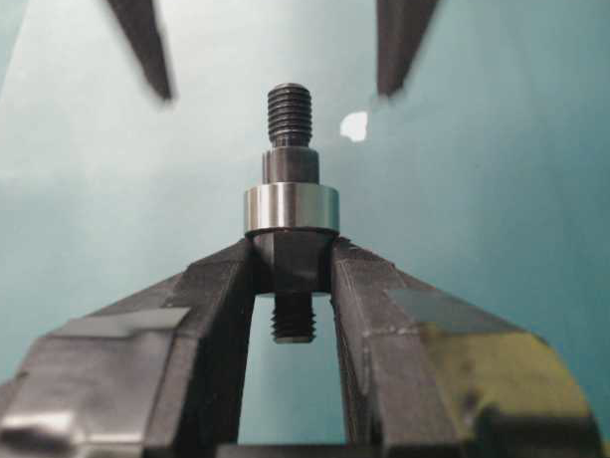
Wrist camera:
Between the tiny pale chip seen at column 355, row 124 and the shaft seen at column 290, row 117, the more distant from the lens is the tiny pale chip.
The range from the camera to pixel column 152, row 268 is 251 mm.
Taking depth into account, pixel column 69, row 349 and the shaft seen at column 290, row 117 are 100 mm apart.
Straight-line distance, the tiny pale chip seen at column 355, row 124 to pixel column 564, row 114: 84 mm.
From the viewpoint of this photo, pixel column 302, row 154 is 160 mm away.
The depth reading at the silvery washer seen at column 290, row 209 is 155 mm.
